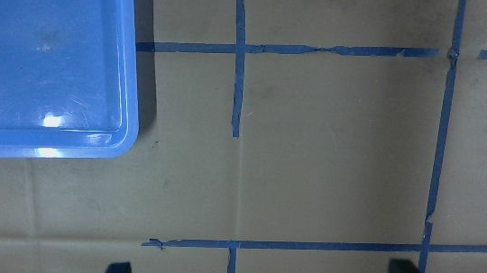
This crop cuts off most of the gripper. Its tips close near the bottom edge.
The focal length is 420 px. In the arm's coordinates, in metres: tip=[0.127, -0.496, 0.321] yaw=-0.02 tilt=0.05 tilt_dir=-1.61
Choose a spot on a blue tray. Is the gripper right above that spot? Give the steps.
Blue tray: pixel (37, 69)
Going straight down, the gripper lands at: (237, 121)
Offset right in the image ≈ -0.223 m
Offset up in the image ≈ 0.066 m
Image right, in the arm's axes = (cos(yaw), sin(yaw)) = (cos(-0.02), sin(-0.02)) = (1.000, -0.020)
Image up, in the arm's axes = (-sin(yaw), cos(yaw)) = (0.020, 1.000)
Move = offset right · image right + offset up · image up = -0.223 · (1.000, -0.020) + 0.066 · (0.020, 1.000) = (-0.222, 0.070) m
Goal = tip + move = (0.127, -0.496) + (-0.222, 0.070) = (-0.095, -0.426) m
Length of the move = √((-0.222)² + 0.070²) = 0.233 m
Lined up (within 0.02 m)? 0.233 ≥ 0.02, so no
